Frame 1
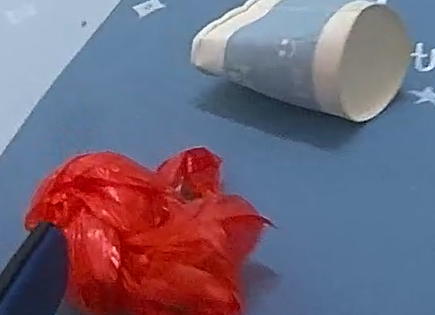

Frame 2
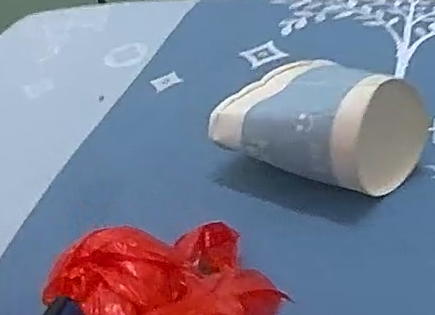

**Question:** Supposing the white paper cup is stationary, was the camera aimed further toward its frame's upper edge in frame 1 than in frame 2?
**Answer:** no

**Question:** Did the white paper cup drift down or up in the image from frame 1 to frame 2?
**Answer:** down

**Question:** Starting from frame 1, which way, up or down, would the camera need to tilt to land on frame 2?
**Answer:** up

